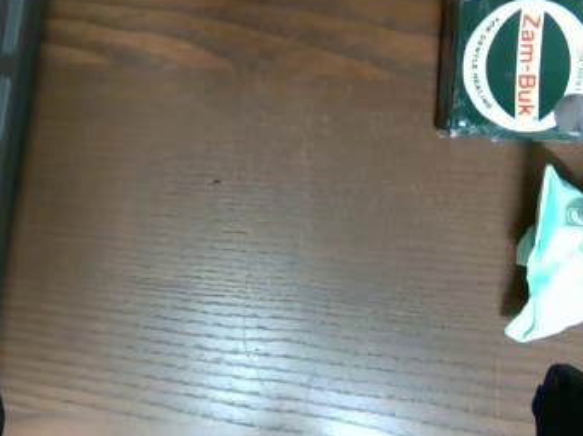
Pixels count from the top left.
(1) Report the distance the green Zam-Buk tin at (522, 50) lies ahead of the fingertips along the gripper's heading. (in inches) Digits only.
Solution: 6.5
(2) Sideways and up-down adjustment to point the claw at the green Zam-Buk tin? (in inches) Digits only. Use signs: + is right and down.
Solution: +4.3, -1.1
